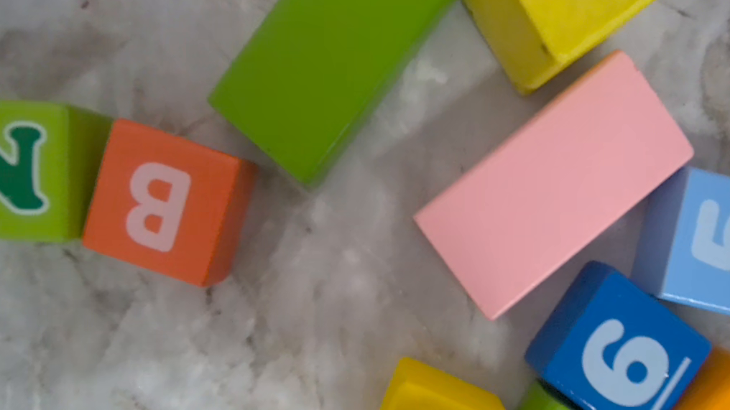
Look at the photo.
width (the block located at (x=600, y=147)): 28 millimeters
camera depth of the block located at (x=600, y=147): 106 millimeters
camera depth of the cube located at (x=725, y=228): 108 millimeters
